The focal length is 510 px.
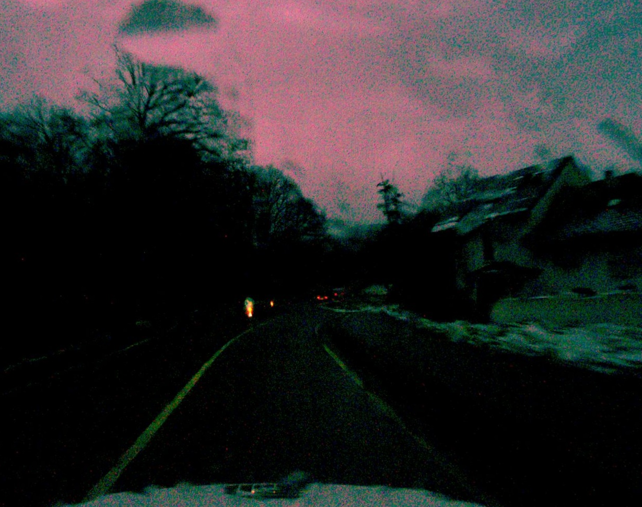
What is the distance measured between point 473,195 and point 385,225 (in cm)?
1871

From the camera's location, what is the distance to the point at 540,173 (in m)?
40.3

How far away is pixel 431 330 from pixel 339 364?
21.9ft

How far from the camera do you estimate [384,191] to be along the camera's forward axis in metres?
60.3

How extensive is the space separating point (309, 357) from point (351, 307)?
39.7 meters

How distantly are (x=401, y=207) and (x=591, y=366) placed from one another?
5333 cm

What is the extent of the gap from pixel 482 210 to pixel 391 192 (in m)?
21.3

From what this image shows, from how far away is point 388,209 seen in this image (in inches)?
2410

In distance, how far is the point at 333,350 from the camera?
13.4 meters

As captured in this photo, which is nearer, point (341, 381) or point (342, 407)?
point (342, 407)

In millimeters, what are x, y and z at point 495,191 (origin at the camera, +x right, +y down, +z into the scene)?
(13456, -4620, 41697)

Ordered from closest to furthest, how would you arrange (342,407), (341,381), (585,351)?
(342,407), (341,381), (585,351)

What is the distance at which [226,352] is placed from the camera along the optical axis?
13.6 metres

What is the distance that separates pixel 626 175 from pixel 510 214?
7797 millimetres

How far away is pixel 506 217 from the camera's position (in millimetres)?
36852

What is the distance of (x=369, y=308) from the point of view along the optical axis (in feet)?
151

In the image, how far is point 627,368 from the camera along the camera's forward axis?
853 centimetres

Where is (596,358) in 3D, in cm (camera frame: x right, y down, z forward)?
(508, 197, 997)

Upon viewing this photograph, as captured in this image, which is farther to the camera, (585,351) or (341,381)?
(585,351)

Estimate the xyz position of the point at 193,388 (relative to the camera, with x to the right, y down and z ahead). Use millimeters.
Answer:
(-2133, 2241, 8201)

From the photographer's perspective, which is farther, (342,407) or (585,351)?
(585,351)

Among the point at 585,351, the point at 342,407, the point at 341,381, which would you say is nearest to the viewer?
the point at 342,407

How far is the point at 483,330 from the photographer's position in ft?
52.9
